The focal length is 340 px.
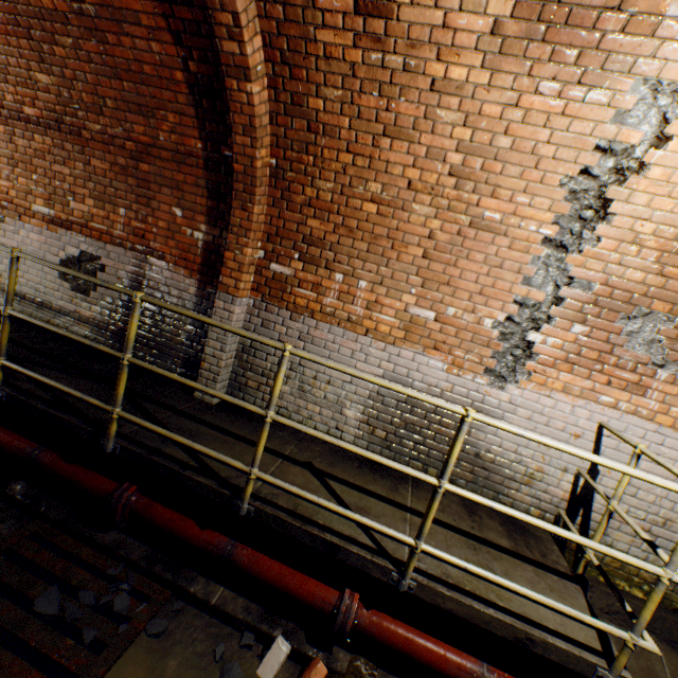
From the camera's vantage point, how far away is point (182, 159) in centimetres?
368

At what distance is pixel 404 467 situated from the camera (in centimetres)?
223

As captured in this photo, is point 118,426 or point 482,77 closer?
point 482,77

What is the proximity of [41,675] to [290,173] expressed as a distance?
13.5 feet

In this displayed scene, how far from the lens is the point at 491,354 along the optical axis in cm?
333

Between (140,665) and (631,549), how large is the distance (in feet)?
13.9

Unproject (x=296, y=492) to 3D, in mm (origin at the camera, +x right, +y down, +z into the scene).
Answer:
(-306, 1093, 2420)

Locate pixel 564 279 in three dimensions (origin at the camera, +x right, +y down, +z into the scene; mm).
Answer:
(2001, -532, 3014)

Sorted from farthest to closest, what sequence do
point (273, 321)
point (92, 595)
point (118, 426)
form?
point (273, 321) > point (118, 426) > point (92, 595)

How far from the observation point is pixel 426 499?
10.9 feet

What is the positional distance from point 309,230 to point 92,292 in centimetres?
301

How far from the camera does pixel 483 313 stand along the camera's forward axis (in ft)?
10.8

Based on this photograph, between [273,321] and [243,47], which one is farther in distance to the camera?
[273,321]

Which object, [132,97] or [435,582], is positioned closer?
[435,582]

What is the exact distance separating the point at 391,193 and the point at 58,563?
13.6 feet

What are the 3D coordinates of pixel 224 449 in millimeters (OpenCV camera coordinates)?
(-1056, 1017, 3115)

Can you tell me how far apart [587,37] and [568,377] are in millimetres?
2553

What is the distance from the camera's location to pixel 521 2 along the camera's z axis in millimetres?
2000

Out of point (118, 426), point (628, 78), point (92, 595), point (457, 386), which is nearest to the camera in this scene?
point (628, 78)

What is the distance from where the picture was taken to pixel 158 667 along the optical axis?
7.36 feet

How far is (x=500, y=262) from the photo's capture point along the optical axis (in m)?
3.12

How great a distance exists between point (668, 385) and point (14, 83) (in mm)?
7506

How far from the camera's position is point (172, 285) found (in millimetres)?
4098
